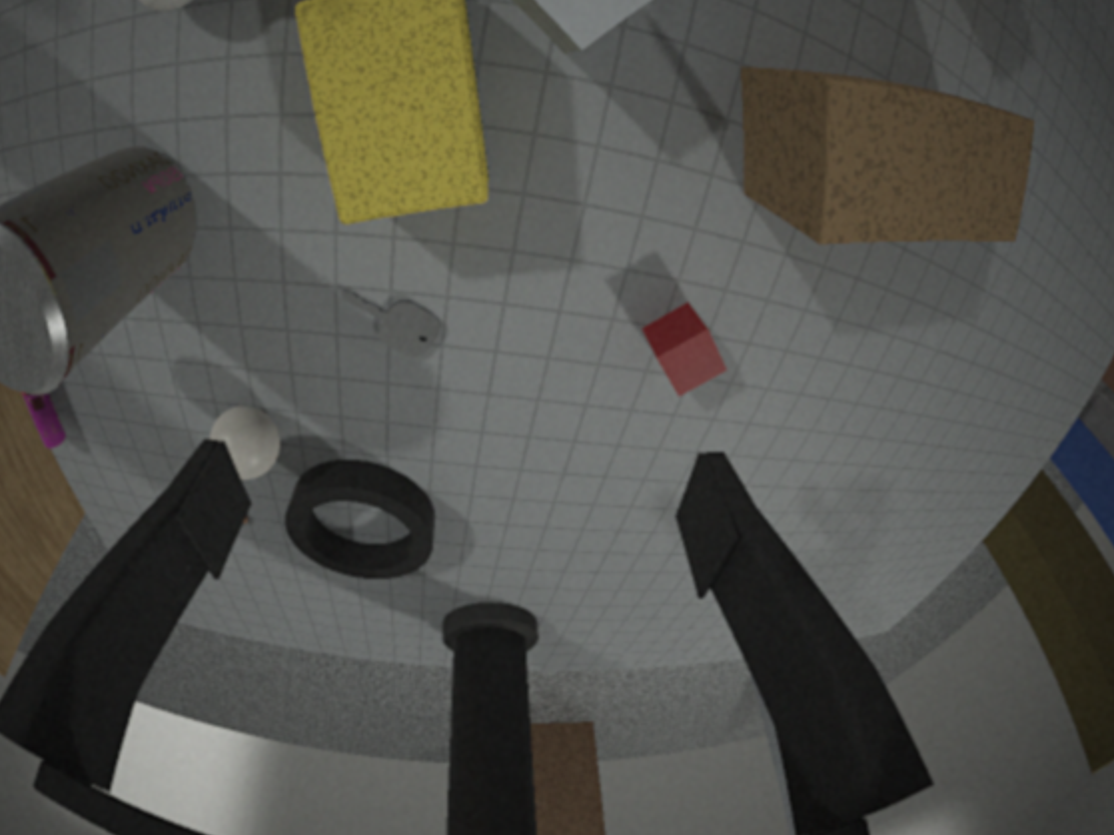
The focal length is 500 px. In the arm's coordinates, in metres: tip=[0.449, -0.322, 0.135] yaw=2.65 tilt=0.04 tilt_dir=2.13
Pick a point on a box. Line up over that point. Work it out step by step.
Box: pixel (881, 158)
Where the gripper would land: (473, 244)
Offset right in the picture ≈ 0.147 m
Offset up in the picture ≈ 0.072 m
Picture right, in the arm's axes = (cos(yaw), sin(yaw)) = (cos(2.65), sin(2.65)) = (-0.882, 0.472)
Picture up, in the arm's axes = (-sin(yaw), cos(yaw)) = (-0.472, -0.882)
Move = offset right * picture right + offset up * picture up = 0.147 * (-0.882, 0.472) + 0.072 * (-0.472, -0.882) = (-0.164, 0.006) m
Target = tip + move = (0.449, -0.322) + (-0.164, 0.006) = (0.285, -0.316) m
Distance to move = sqrt((-0.164)^2 + 0.006^2) = 0.164 m
Already lined up (within 0.02 m)? 0.164 >= 0.02, so no
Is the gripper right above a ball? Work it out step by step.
Ball: pixel (248, 440)
Where the gripper would land: (473, 244)
Offset right in the picture ≈ -0.124 m
Offset up in the picture ≈ -0.092 m
Picture right, in the arm's axes = (cos(yaw), sin(yaw)) = (cos(2.65), sin(2.65)) = (-0.882, 0.472)
Picture up, in the arm's axes = (-sin(yaw), cos(yaw)) = (-0.472, -0.882)
Move = offset right * picture right + offset up * picture up = -0.124 * (-0.882, 0.472) + (-0.092) * (-0.472, -0.882) = (0.153, 0.023) m
Target = tip + move = (0.449, -0.322) + (0.153, 0.023) = (0.602, -0.299) m
Distance to move = sqrt(0.153^2 + 0.023^2) = 0.155 m
Lined up (within 0.02 m)? 0.155 >= 0.02, so no
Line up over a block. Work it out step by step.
Block: pixel (683, 348)
Where the gripper would land: (473, 244)
Offset right in the picture ≈ 0.099 m
Offset up in the picture ≈ -0.037 m
Picture right, in the arm's axes = (cos(yaw), sin(yaw)) = (cos(2.65), sin(2.65)) = (-0.882, 0.472)
Picture up, in the arm's axes = (-sin(yaw), cos(yaw)) = (-0.472, -0.882)
Move = offset right * picture right + offset up * picture up = 0.099 * (-0.882, 0.472) + (-0.037) * (-0.472, -0.882) = (-0.070, 0.079) m
Target = tip + move = (0.449, -0.322) + (-0.070, 0.079) = (0.379, -0.243) m
Distance to move = sqrt((-0.070)^2 + 0.079^2) = 0.106 m
Already lined up (within 0.02 m)? 0.106 >= 0.02, so no
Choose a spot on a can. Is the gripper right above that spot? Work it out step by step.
Can: pixel (66, 264)
Where the gripper would land: (473, 244)
Offset right in the picture ≈ -0.136 m
Offset up in the picture ≈ 0.040 m, after correcting for the viewing angle (in raw pixels, the point is below the landing spot)
Picture right, in the arm's axes = (cos(yaw), sin(yaw)) = (cos(2.65), sin(2.65)) = (-0.882, 0.472)
Picture up, in the arm's axes = (-sin(yaw), cos(yaw)) = (-0.472, -0.882)
Move = offset right * picture right + offset up * picture up = -0.136 * (-0.882, 0.472) + 0.040 * (-0.472, -0.882) = (0.101, -0.099) m
Target = tip + move = (0.449, -0.322) + (0.101, -0.099) = (0.550, -0.421) m
Distance to move = sqrt(0.101^2 + (-0.099)^2) = 0.141 m
Lined up (within 0.02 m)? 0.141 >= 0.02, so no
